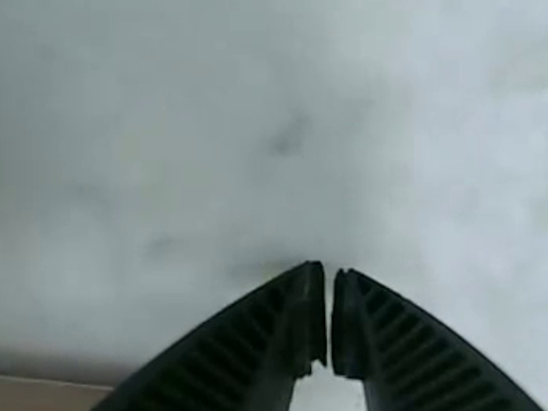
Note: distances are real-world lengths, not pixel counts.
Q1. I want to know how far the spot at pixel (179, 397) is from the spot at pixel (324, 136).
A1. I get 55mm.

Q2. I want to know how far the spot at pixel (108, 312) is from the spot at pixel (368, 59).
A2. I get 75mm.

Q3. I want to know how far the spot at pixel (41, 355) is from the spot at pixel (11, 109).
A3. I get 54mm.

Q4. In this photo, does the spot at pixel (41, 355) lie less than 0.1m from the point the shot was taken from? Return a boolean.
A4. False

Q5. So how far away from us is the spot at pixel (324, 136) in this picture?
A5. The camera is 129mm from the spot at pixel (324, 136).

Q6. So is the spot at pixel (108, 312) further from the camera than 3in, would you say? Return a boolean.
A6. True

